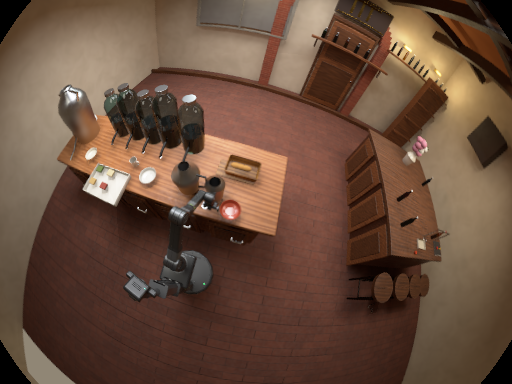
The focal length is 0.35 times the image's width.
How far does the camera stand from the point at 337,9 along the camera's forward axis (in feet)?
6.839

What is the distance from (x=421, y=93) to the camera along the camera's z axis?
8.913 ft

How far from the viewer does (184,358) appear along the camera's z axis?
4.886 feet

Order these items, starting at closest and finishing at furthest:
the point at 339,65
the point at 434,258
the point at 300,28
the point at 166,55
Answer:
the point at 434,258 < the point at 300,28 < the point at 339,65 < the point at 166,55

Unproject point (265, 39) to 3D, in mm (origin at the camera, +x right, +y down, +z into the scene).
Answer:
(239, -3843, 3327)

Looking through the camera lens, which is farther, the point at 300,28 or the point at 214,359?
the point at 300,28

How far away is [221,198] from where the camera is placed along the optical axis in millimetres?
1614

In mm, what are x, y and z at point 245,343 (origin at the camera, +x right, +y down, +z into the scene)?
(-140, 2016, 1765)

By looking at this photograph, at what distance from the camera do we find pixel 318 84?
3982mm

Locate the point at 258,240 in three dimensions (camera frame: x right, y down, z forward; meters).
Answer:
(0.036, 0.693, 2.482)

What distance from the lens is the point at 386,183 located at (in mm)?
2137

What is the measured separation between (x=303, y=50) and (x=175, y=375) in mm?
6827

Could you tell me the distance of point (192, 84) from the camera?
394.2 cm

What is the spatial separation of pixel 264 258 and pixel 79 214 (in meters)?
3.245

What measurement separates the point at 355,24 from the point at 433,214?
14.330ft

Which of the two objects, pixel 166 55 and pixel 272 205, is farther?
pixel 166 55

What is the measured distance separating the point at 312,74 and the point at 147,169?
4.439 meters

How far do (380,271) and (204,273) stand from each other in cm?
308.6

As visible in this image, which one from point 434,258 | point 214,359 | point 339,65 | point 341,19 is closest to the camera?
point 214,359

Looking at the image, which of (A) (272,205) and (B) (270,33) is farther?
(B) (270,33)

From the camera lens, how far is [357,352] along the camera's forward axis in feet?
5.874

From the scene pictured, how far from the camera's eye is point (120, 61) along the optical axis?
2626mm

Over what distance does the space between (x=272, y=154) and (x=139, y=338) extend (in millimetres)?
3058
